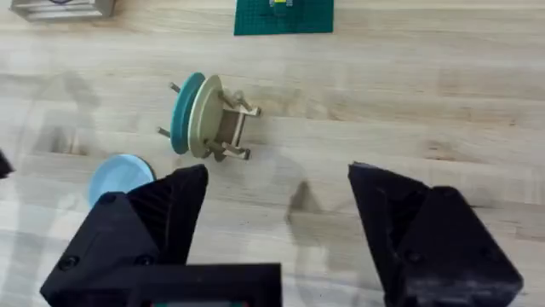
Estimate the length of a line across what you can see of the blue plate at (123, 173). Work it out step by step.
Real size ≈ 10.5 cm
Edges: (89, 187), (146, 163)
Apparent size = sqrt((146 - 89)^2 + (187 - 163)^2) = 62 px
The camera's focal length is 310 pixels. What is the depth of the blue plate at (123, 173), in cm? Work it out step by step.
Distance from the camera = focal length * real size / apparent size = 310 * 10.5 / 62 = 52.5 cm
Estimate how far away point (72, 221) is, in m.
0.508
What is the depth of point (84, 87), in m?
0.553
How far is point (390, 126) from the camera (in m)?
0.445
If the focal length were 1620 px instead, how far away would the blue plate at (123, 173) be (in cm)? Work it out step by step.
Distance from the camera = focal length * real size / apparent size = 1620 * 10.5 / 62 = 274.4 cm
